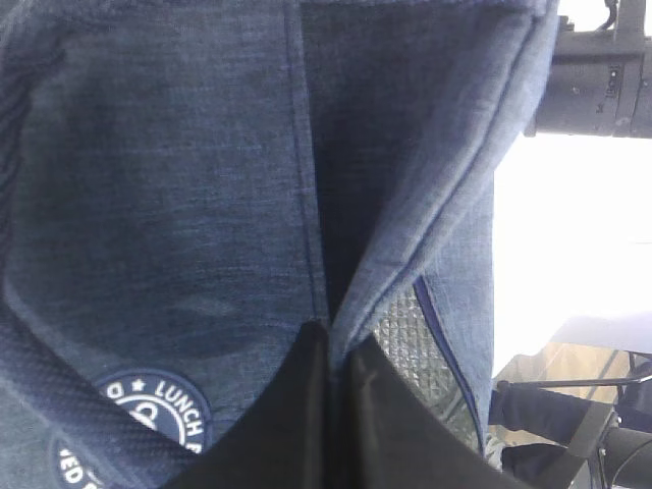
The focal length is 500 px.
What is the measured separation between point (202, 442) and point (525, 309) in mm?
483

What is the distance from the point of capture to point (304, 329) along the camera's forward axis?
0.369 feet

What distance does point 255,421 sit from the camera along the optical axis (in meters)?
0.077

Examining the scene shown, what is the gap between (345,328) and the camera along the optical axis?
0.340 ft

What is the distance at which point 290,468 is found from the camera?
0.064 meters

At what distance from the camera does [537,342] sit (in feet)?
1.882

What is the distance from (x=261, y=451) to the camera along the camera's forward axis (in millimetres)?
69

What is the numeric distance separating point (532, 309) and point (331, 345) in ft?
1.687

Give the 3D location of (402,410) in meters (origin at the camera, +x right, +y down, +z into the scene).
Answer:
(0.012, 0.029, 0.080)

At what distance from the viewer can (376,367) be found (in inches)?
3.71

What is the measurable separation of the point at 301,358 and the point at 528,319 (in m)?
0.517

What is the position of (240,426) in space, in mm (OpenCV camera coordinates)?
(-13, 30, 76)

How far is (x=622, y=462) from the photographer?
63.1cm

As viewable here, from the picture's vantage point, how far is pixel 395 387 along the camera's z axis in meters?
0.087

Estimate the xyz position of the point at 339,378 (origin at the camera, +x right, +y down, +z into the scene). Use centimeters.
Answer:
(0.3, 3.0, 9.9)
